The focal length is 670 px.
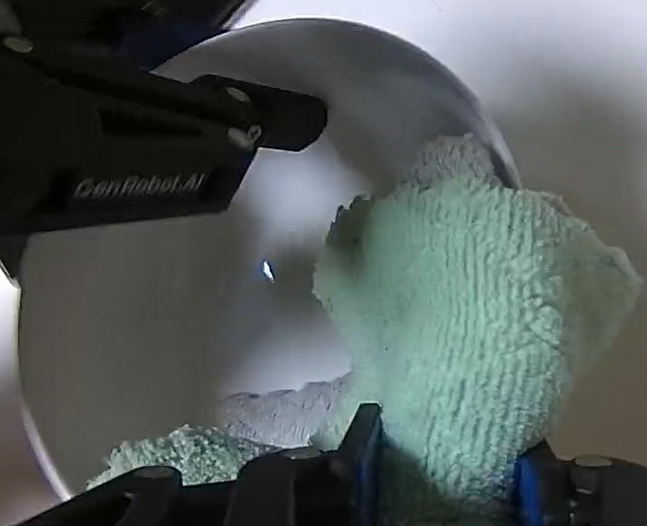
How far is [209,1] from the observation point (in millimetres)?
292

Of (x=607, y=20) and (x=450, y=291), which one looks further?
(x=607, y=20)

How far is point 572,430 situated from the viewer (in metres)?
0.19

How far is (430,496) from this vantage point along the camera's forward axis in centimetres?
10.7

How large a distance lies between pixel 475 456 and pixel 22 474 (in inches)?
9.15

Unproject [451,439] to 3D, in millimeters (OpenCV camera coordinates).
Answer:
(21, 30, 110)

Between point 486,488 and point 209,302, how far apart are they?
0.16m

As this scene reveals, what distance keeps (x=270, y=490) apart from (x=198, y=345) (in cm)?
15.9

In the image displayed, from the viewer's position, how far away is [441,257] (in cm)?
12.6

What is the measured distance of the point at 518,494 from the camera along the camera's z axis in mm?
104

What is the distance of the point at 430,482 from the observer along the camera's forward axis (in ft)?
0.35

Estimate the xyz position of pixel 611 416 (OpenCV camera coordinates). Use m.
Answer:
(0.086, 0.047, 0.187)

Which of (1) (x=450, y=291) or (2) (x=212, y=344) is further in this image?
(2) (x=212, y=344)

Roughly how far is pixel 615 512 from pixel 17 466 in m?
0.27

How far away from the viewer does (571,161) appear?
0.687 ft

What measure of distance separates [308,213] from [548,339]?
0.14 m

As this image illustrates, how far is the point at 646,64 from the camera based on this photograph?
0.21 m

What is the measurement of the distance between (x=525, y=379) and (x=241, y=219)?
0.15 metres

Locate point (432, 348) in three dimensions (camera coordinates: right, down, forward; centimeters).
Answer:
(1.9, 1.5, 11.8)

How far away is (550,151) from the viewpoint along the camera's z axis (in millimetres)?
213
